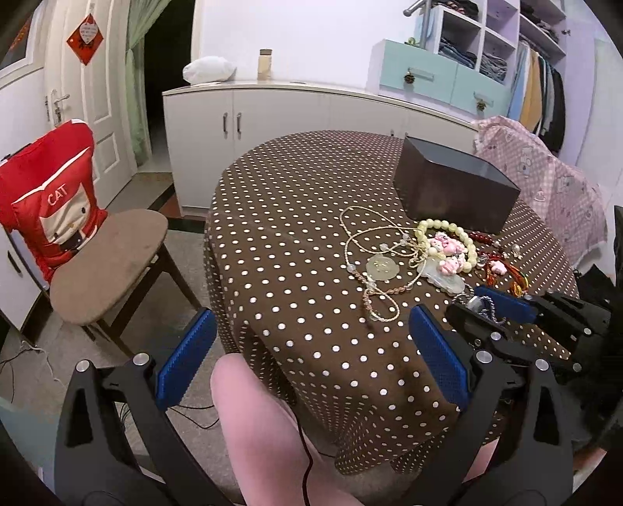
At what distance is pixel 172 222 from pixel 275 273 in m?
1.390

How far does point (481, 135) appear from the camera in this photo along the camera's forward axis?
2.805ft

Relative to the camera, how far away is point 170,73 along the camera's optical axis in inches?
56.59

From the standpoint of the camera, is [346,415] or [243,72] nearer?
[346,415]

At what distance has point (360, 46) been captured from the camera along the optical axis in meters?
1.021

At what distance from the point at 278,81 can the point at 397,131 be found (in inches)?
28.38

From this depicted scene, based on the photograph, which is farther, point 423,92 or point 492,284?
point 423,92

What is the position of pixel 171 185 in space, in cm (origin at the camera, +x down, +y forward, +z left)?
(-42.6, 159.8, 108.9)

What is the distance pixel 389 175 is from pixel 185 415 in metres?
0.888

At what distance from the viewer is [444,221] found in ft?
0.732

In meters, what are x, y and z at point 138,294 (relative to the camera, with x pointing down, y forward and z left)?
(0.155, 0.547, 0.501)

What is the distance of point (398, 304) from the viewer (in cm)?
15.3

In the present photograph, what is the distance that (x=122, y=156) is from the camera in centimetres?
147.0

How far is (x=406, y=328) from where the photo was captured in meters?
0.139

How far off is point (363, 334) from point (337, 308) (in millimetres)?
24

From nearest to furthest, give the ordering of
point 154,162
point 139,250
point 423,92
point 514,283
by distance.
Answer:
point 514,283, point 139,250, point 423,92, point 154,162

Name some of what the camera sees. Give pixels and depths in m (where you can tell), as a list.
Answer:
- wooden chair (105, 264)
- dark open box (456, 190): 0.211 m
- pale green bead bracelet (428, 224)
- round jade pendant (384, 268): 0.174 m
- pink checked cloth (545, 183)

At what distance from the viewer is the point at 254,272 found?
6.38 inches
